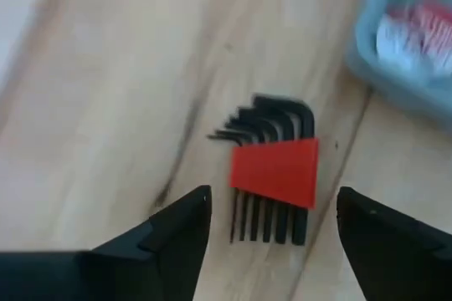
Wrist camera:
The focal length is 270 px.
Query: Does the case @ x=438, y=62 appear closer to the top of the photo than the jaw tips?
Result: Yes.
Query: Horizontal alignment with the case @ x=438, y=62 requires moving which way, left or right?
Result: Compared with the jaws, the case @ x=438, y=62 is off to the right.
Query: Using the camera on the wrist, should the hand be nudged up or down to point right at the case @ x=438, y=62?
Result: Pointing the TCP at the case @ x=438, y=62 means moving it in the image up.
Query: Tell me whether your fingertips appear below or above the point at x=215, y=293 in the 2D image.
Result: In the 2D image, the fingertips are above the point at x=215, y=293.
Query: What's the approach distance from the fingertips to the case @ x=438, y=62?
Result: For the fingertips to be even with the case @ x=438, y=62, the arm must advance 1.0 inches.
